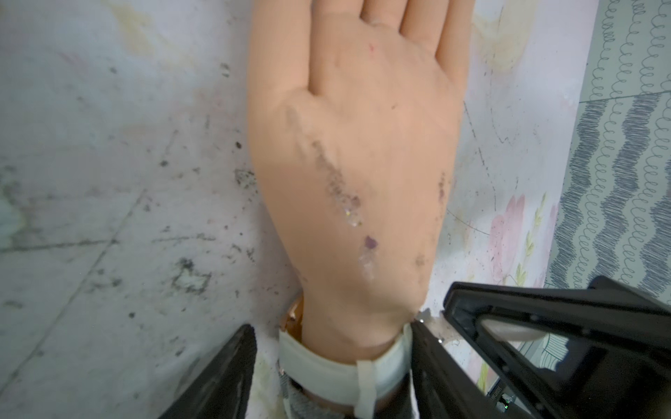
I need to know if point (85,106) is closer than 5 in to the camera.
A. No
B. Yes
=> B
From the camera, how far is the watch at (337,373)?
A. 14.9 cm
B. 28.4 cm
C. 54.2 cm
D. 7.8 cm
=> D
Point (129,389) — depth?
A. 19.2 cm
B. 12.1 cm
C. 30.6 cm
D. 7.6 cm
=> D
